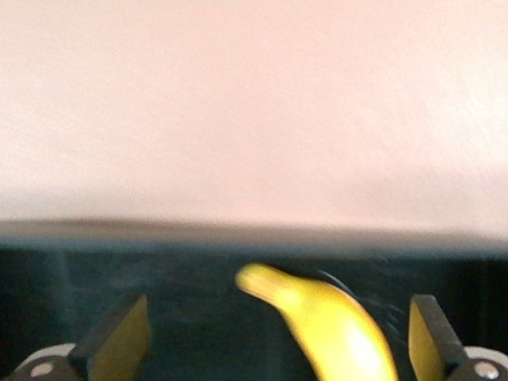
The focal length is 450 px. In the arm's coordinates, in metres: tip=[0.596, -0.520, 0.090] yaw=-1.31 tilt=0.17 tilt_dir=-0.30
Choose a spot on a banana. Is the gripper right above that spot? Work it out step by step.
Banana: at (341, 340)
Spot straight below the gripper: (274, 268)
Offset right in the image ≈ 0.033 m
Offset up in the image ≈ -0.034 m
Image right, in the arm's axes = (cos(yaw), sin(yaw)) = (cos(-1.31), sin(-1.31)) = (0.258, -0.966)
Image up, in the arm's axes = (-sin(yaw), cos(yaw)) = (0.966, 0.258)
Move = offset right × image right + offset up × image up = 0.033 × (0.258, -0.966) + (-0.034) × (0.966, 0.258) = (-0.024, -0.041) m
Goal = tip + move = (0.596, -0.520) + (-0.024, -0.041) = (0.572, -0.561) m
Length of the move = √((-0.024)² + (-0.041)²) = 0.048 m
Lined up (within 0.02 m)? 0.048 ≥ 0.02, so no
